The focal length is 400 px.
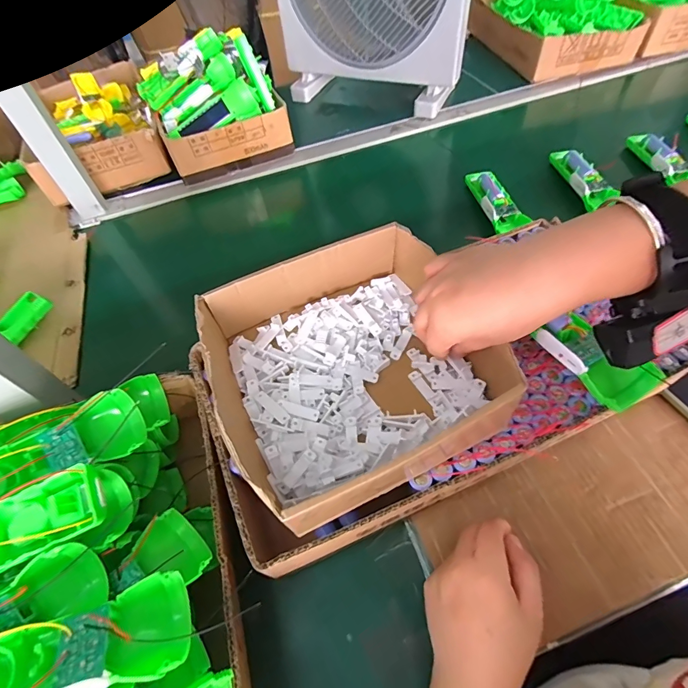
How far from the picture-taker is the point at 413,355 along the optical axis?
0.366 metres

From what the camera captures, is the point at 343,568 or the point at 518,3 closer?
the point at 343,568

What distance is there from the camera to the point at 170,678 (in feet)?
0.870

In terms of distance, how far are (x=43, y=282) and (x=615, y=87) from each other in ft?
3.792

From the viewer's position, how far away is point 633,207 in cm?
22.5

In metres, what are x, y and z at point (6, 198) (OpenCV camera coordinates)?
(-0.590, -0.254, 0.696)

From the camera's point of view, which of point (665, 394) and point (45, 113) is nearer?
point (665, 394)

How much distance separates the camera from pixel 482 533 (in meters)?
0.307

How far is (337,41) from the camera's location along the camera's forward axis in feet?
2.560

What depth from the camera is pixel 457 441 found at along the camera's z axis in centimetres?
32.6

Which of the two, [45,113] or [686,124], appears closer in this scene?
[45,113]

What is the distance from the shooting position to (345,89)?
34.98 inches

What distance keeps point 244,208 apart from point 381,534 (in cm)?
66.2

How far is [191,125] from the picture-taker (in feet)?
2.188

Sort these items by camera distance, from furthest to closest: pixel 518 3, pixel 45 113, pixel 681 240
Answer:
1. pixel 518 3
2. pixel 45 113
3. pixel 681 240

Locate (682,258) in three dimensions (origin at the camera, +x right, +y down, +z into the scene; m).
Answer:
(0.179, -0.046, 0.211)

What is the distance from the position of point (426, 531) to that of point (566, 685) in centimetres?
17.7

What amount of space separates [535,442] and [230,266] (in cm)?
74.1

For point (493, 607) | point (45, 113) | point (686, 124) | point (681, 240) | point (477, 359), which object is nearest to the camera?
point (681, 240)

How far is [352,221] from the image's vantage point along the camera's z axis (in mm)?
1027

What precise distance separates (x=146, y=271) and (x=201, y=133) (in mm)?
300

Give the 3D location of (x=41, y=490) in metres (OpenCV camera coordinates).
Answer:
(-0.204, 0.099, 0.268)

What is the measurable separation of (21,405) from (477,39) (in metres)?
1.159
